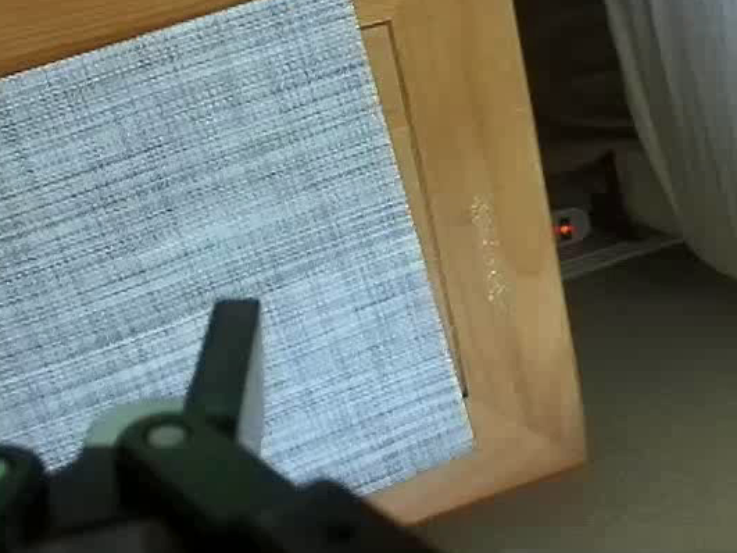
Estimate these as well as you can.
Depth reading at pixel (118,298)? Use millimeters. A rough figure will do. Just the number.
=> 614
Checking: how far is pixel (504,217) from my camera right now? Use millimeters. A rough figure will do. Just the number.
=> 671
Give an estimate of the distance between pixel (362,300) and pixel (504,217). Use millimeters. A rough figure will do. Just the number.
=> 109
